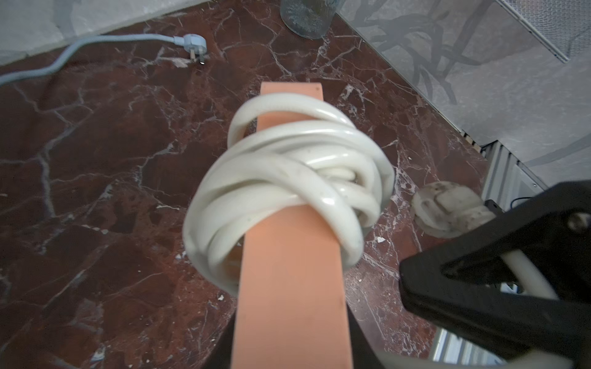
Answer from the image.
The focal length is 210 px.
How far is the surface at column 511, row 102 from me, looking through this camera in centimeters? That's 51.8 cm.
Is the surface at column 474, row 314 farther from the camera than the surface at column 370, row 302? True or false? False
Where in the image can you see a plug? column 191, row 45
